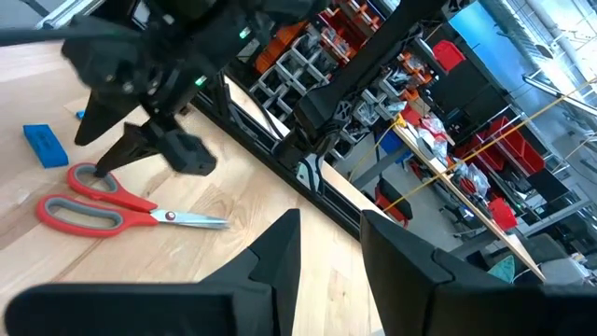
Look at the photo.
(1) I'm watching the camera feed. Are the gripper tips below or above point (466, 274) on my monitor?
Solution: above
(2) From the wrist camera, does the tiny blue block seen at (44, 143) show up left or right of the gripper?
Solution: left
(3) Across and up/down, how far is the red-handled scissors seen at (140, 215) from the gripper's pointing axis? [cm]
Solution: left by 18.1 cm / down by 10.1 cm
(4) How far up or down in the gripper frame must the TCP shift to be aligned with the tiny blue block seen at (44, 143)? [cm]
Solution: down by 2.3 cm
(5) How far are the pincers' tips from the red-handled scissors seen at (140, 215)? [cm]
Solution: 27.7 cm
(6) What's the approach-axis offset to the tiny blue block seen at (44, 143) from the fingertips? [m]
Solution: 0.186 m
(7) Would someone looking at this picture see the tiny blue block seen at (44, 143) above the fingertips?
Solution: yes
